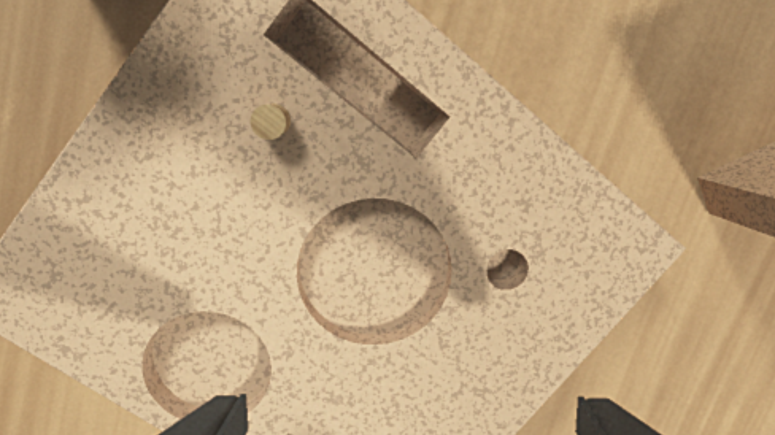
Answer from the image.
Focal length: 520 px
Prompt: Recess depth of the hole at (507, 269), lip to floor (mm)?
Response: 8

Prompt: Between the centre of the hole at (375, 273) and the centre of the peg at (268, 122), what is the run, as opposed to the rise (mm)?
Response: 49

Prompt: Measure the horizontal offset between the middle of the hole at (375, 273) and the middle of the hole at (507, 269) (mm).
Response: 38

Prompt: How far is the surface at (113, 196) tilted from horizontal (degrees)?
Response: 0

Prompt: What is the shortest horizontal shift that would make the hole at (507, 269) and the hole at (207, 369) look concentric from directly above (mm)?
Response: 90

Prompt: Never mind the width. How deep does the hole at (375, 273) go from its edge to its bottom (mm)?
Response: 6

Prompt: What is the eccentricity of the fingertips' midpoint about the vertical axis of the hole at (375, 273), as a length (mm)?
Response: 23

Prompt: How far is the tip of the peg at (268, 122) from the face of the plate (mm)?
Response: 9

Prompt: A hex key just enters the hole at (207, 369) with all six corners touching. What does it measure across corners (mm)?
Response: 36

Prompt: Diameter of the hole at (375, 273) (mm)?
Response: 43

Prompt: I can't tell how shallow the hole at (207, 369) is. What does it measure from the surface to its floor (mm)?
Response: 8

